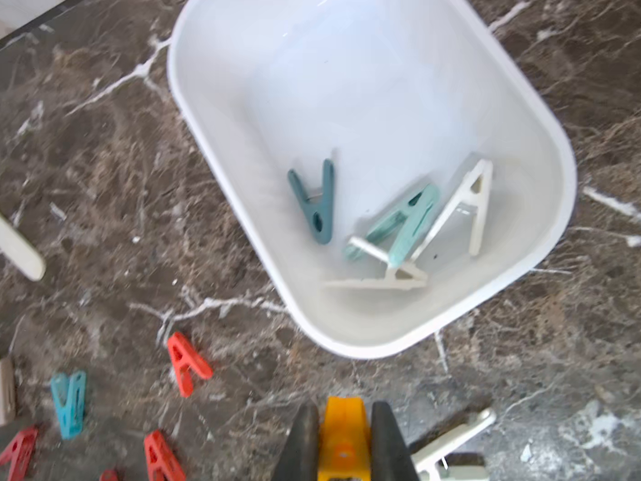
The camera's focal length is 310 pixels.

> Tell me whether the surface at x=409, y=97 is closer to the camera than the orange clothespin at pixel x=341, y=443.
nope
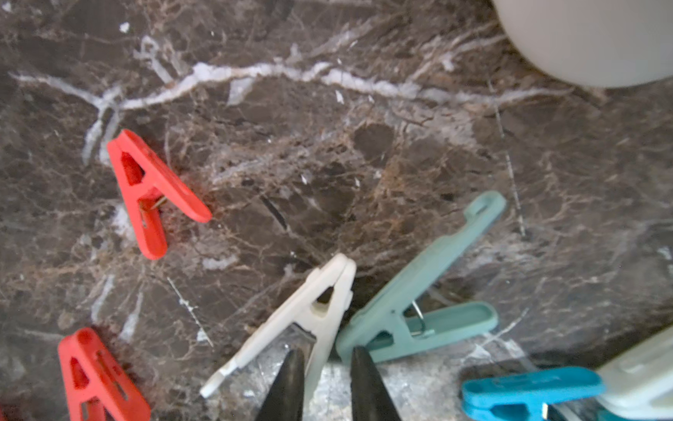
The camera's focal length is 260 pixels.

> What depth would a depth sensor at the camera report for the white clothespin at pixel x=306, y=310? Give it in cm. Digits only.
10.1
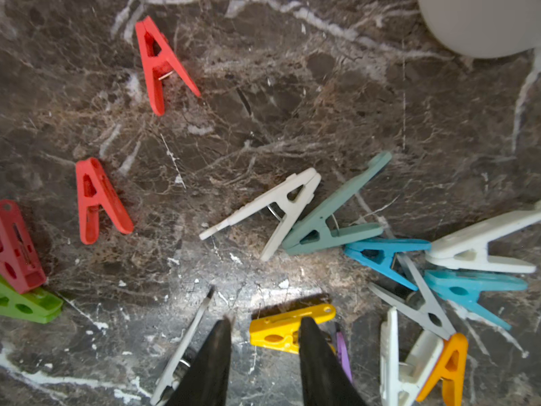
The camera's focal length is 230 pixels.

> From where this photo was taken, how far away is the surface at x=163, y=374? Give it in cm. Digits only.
14.8
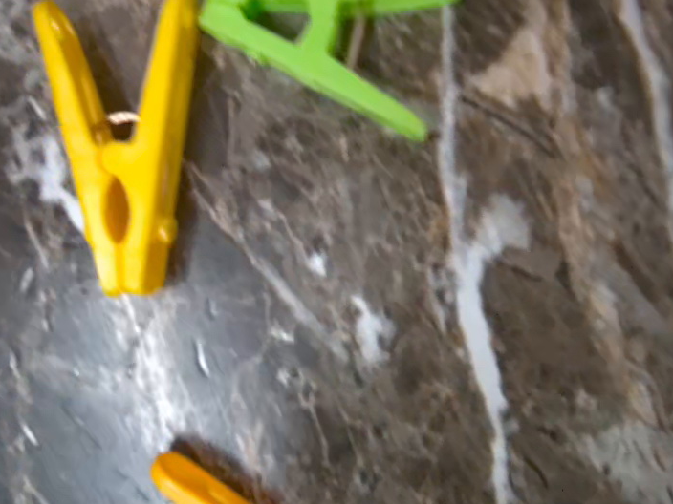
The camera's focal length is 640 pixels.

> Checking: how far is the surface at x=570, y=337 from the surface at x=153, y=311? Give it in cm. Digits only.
8.5
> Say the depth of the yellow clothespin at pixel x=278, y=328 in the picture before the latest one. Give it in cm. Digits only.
14.3
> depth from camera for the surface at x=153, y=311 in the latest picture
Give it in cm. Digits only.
13.4
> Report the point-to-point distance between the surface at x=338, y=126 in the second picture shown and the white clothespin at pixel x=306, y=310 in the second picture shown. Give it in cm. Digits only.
7.0
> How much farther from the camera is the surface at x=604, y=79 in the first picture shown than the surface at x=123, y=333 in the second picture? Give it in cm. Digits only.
7.2
